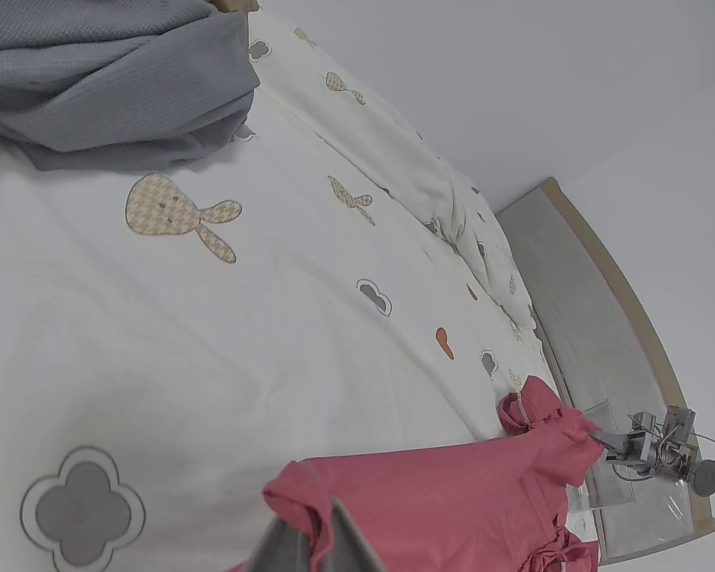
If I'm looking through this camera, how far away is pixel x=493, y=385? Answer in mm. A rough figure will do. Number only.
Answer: 434
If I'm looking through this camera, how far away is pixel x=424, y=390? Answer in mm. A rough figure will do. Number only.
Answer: 273
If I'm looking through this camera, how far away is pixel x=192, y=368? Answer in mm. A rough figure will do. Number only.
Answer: 128
